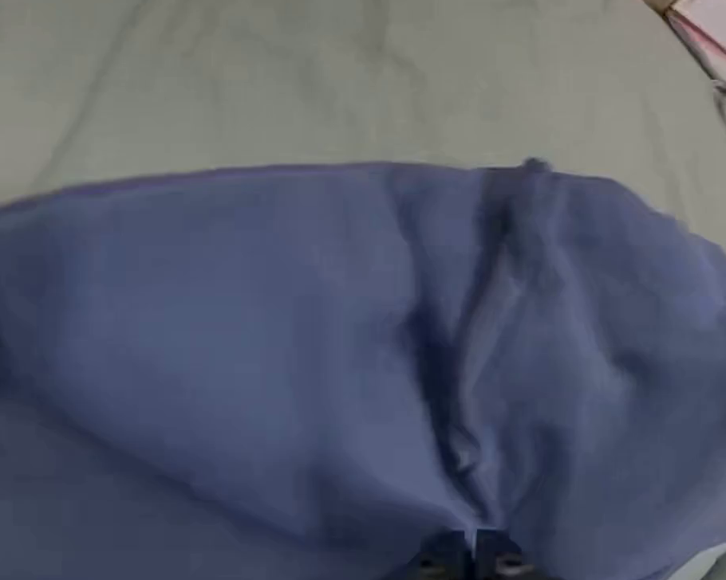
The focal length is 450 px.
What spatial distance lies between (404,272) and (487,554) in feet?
0.296

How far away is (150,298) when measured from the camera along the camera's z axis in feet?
0.380

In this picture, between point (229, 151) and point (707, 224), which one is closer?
point (229, 151)

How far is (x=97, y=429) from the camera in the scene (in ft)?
0.346

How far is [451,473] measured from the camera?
127 millimetres

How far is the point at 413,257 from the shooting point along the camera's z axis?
0.149m

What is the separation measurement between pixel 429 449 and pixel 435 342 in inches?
1.32

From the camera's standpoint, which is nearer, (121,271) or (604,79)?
(121,271)

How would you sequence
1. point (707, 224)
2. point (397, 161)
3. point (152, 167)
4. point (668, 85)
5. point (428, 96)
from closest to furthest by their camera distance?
point (152, 167), point (397, 161), point (428, 96), point (707, 224), point (668, 85)

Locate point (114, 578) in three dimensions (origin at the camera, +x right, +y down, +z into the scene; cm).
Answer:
(-7.2, 7.2, 9.6)

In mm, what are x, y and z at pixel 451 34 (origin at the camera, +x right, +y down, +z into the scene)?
(43, -149, 236)

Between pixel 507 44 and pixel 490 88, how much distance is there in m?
0.059

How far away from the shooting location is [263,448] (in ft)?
0.380

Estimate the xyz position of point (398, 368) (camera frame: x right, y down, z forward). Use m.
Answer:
(0.010, 0.024, 0.135)

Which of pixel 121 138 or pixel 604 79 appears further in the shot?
pixel 604 79

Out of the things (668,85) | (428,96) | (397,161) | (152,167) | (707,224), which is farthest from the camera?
(668,85)

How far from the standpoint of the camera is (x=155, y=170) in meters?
0.148

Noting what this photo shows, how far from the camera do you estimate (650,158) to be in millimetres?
261

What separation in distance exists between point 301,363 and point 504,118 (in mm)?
167

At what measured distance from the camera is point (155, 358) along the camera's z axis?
11.2cm

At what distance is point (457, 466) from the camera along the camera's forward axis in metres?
0.127

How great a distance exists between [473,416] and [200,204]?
105 millimetres

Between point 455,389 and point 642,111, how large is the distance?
29.7 cm
